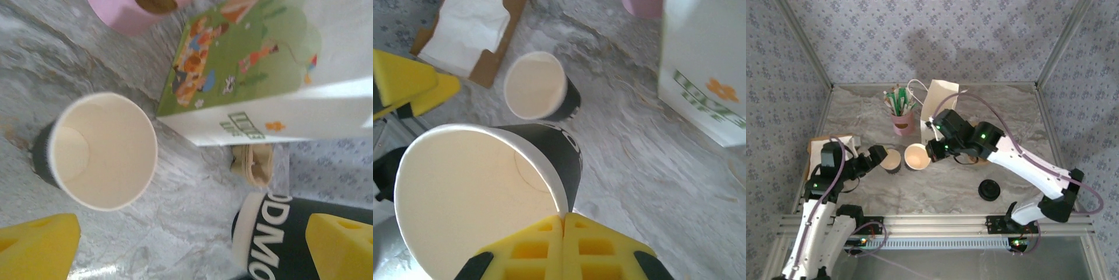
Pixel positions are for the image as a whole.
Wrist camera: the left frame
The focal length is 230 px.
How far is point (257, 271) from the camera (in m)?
0.157
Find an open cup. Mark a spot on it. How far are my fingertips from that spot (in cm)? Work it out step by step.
Where the fingertips would meet: pixel (192, 226), depth ≈ 9.3 cm
Open cup: pixel (102, 150), depth ≈ 25.1 cm
Forward = object depth − fingertip depth = 25.1 − 9.3 = 15.8 cm
Right of the fingertips ≈ -9.7 cm
Down from the fingertips ≈ -2.4 cm
Straight-line distance = √(forward² + right² + down²) = √(15.8² + (-9.7)² + (-2.4)²) = 18.7 cm
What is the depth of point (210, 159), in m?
0.451
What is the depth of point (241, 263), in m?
0.165
